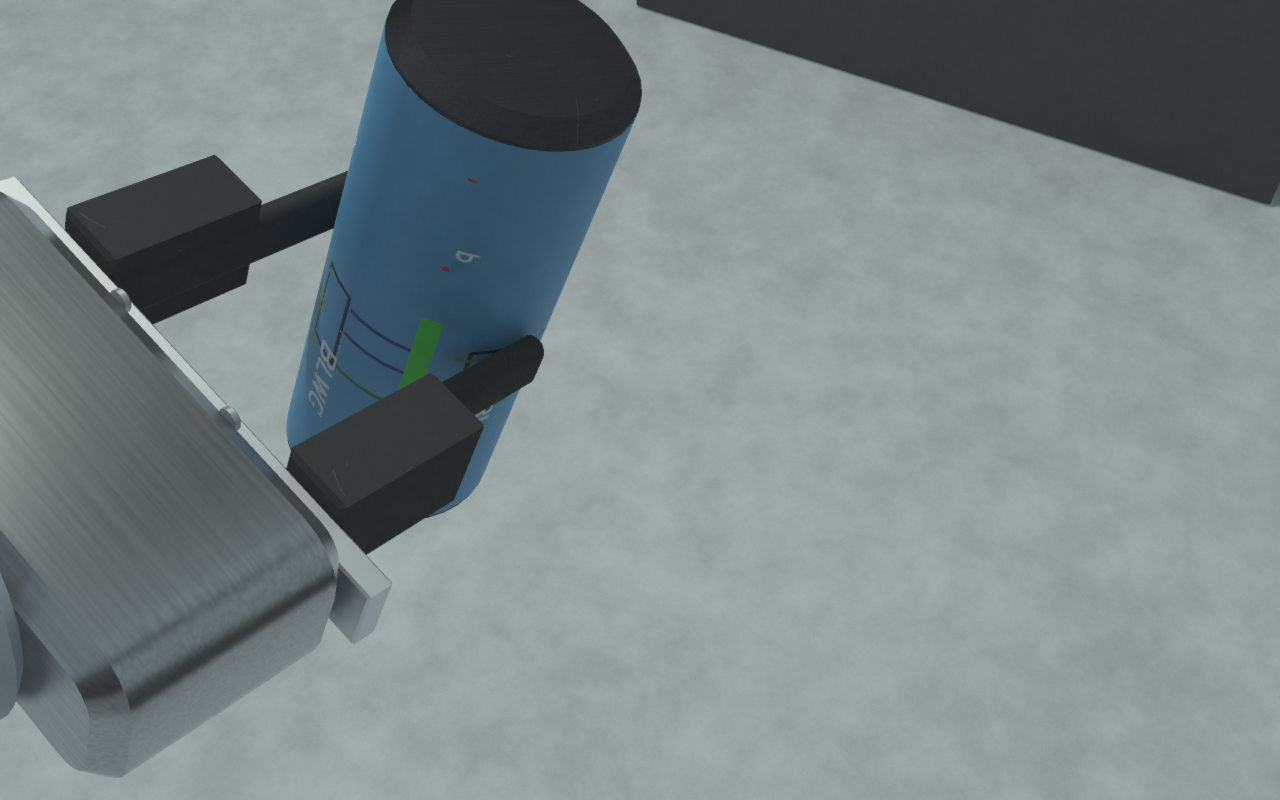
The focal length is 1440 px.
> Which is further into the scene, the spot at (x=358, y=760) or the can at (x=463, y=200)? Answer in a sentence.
As for the spot at (x=358, y=760) and the can at (x=463, y=200), the farther away is the spot at (x=358, y=760).
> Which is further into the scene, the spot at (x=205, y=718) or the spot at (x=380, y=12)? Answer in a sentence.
As for the spot at (x=205, y=718) and the spot at (x=380, y=12), the farther away is the spot at (x=380, y=12).
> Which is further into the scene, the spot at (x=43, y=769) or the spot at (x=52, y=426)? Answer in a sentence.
As for the spot at (x=43, y=769) and the spot at (x=52, y=426), the farther away is the spot at (x=43, y=769).
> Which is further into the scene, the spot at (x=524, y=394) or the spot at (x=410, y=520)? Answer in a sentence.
As for the spot at (x=524, y=394) and the spot at (x=410, y=520), the farther away is the spot at (x=524, y=394).
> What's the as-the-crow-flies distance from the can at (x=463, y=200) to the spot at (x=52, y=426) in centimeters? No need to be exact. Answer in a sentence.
Going straight from the can at (x=463, y=200) to the spot at (x=52, y=426) covers 9 centimeters.
